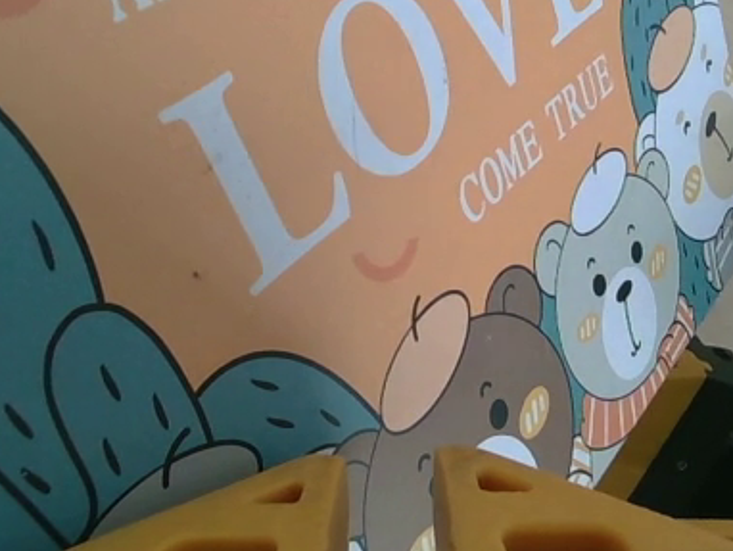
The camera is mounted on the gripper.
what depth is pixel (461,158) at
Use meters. 0.109 m
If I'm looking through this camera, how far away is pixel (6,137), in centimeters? 6.8 cm
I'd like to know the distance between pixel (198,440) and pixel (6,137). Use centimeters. 3.9 cm
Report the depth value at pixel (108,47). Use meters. 0.072 m
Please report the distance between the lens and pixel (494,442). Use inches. 4.8 in
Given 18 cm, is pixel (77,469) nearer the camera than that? yes
